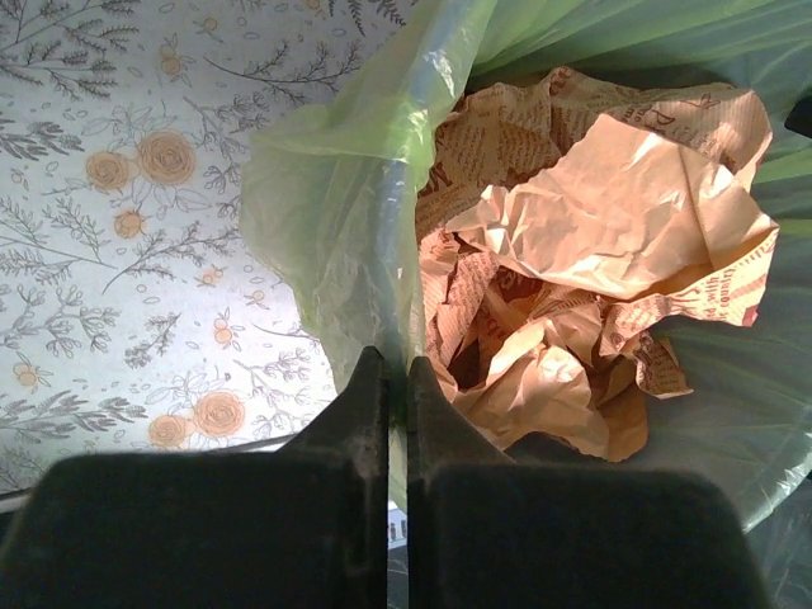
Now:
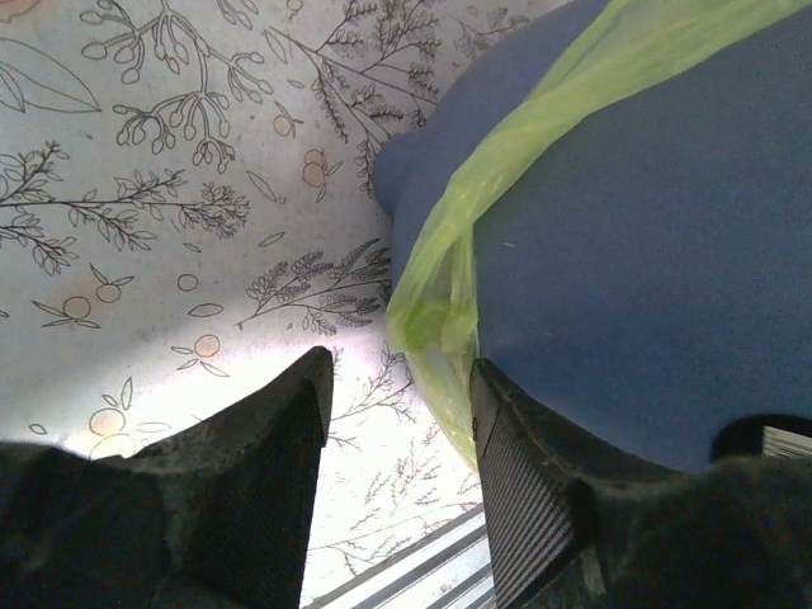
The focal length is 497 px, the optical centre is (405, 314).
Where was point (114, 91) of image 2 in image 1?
[214, 197]
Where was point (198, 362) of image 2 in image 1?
[255, 300]
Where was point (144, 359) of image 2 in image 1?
[232, 298]
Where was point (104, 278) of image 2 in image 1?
[216, 267]
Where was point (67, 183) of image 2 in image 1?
[201, 233]
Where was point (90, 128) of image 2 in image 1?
[207, 212]
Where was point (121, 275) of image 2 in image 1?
[221, 265]
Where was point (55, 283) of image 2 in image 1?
[199, 269]
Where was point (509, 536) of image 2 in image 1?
on the gripper
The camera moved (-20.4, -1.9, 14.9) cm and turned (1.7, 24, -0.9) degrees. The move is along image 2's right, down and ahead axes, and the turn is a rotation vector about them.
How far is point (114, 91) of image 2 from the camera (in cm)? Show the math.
Match in image 1: (214, 197)
Lens distortion: small
Corrected for the turn = (214, 197) rotated by (-1.7, -24, 0.9) degrees = (-86, 172)
Parallax in x = -86 - 114 = -200 px
Pixels from centre = -86 - 405 = -491 px
Depth = (focal length · move right - pixels from centre · move ahead) / parallax = (497 · (-20.4) - (-491) · 14.9) / (-200) = (-10138.8 - (-7315.9)) / (-200) = -2822.9 / (-200) = 14.1 cm
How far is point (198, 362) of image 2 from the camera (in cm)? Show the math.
Match in image 1: (255, 300)
Lens distortion: small
Corrected for the turn = (255, 300) rotated by (-1.7, -24, 0.9) degrees = (-24, 308)
Parallax in x = -24 - 198 = -222 px
Pixels from centre = -24 - 405 = -429 px
Depth = (focal length · move right - pixels from centre · move ahead) / parallax = (497 · (-20.4) - (-429) · 14.9) / (-222) = (-10138.8 - (-6392.1)) / (-222) = -3746.7 / (-222) = 16.9 cm
